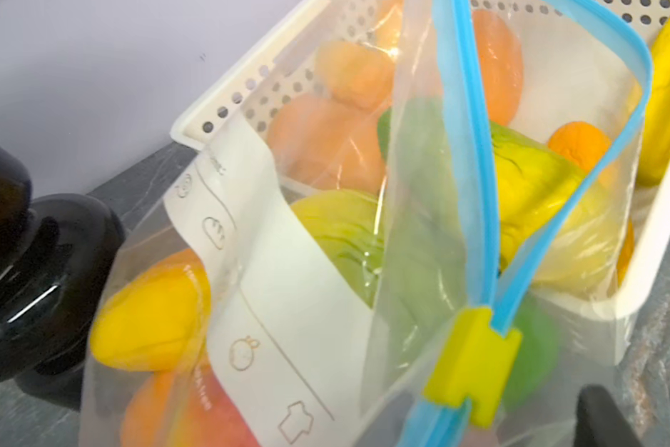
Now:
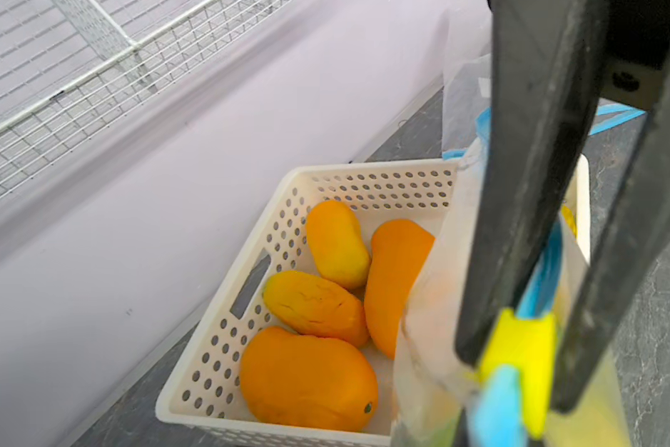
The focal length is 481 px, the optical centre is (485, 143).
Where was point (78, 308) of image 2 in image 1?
[153, 32]
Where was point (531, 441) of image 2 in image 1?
moved
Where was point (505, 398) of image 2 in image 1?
moved
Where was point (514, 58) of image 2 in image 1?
moved
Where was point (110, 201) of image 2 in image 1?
out of view
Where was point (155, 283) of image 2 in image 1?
[230, 35]
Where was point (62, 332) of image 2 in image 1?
[138, 52]
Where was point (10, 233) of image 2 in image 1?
out of view
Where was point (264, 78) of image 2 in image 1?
out of view
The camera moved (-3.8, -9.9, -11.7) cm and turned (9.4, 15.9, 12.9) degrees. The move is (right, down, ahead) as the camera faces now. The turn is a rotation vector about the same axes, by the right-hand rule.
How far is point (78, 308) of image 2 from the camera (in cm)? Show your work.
Match in image 1: (153, 32)
Lens distortion: small, but non-square pixels can throw off triangulation
Estimated depth ≈ 48.1 cm
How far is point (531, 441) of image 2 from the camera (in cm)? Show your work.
Match in image 1: it moved, so can't triangulate
Estimated depth ≈ 7.8 cm
